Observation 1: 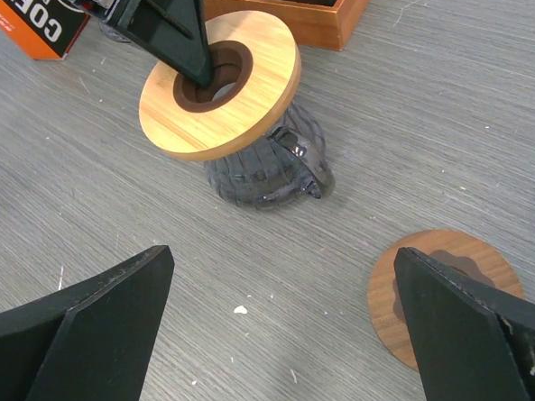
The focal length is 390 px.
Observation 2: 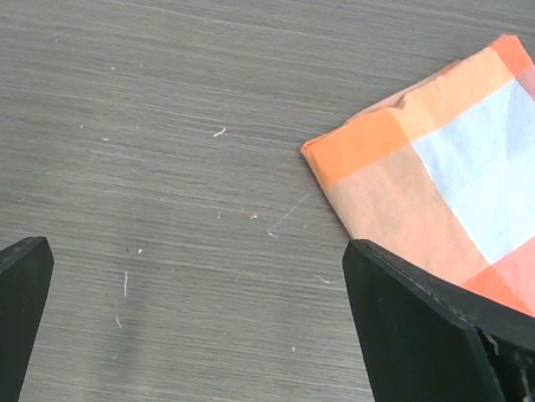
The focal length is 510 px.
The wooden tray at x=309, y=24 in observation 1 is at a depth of 0.395 m.
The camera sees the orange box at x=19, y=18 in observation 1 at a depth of 0.463 m.
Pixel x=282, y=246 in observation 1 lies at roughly 0.326 m from the camera.
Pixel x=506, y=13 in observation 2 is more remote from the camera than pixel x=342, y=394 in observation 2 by 0.150 m.
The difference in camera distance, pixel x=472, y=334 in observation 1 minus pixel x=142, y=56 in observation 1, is -0.397 m.
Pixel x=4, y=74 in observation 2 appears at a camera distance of 0.379 m.
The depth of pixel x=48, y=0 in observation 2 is 0.410 m.
